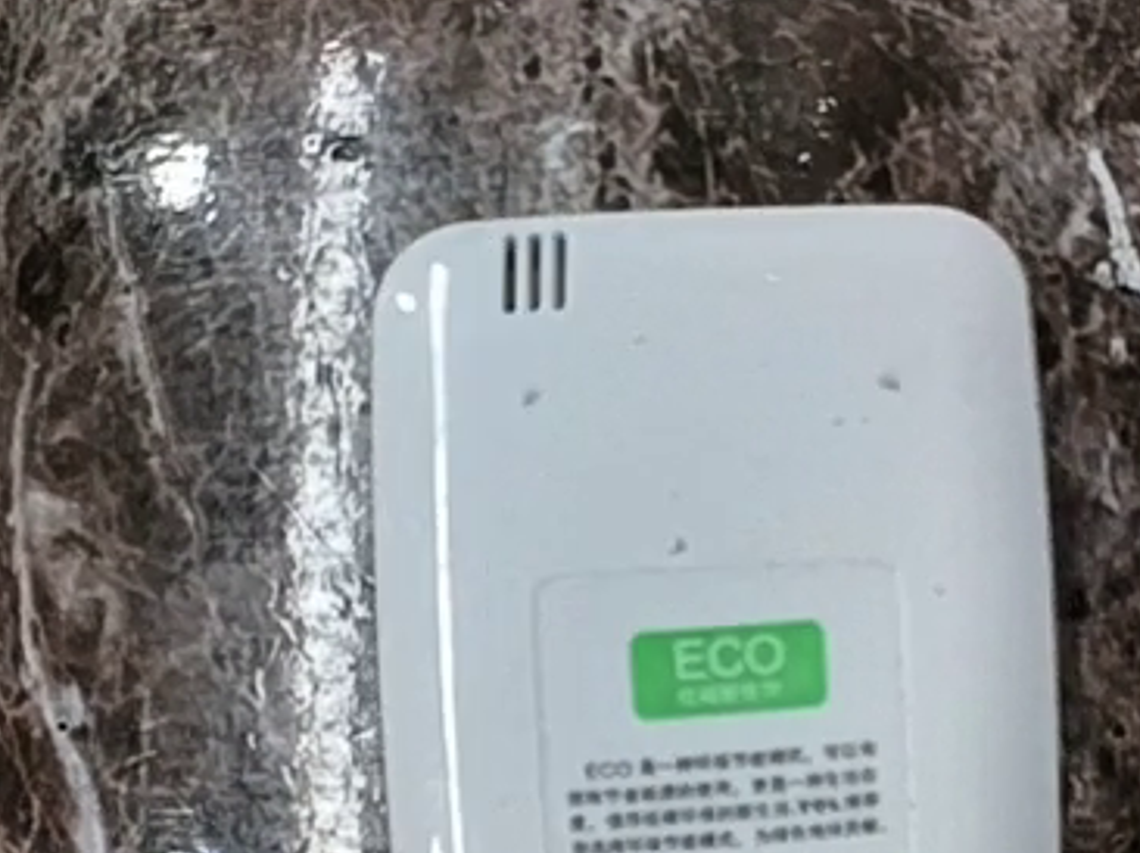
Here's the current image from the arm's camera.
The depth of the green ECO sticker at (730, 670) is 8.3 centimetres.
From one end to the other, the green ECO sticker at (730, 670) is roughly 1.5 centimetres.
